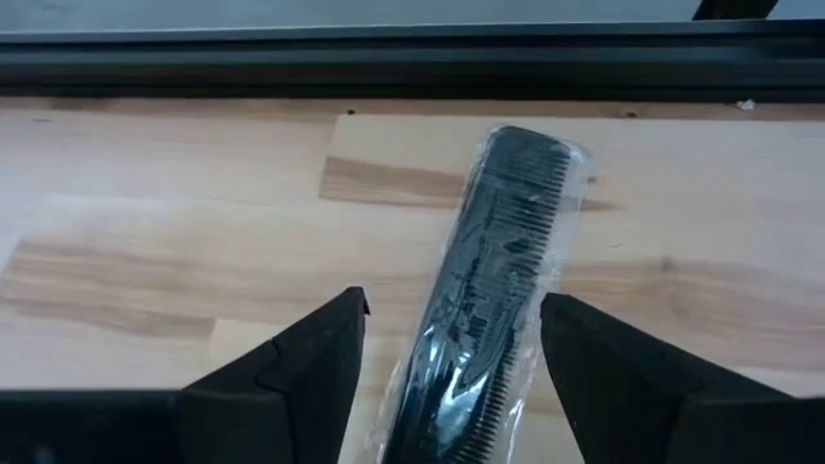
Camera frame vertical offset sign from the gripper's centerline for the black frame rail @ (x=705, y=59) = Up
the black frame rail left or right of hand = Right
the black frame rail approach depth from the fingertips = 6.5 centimetres
end effector tip to the black comb @ (x=451, y=414) distance = 3.4 centimetres
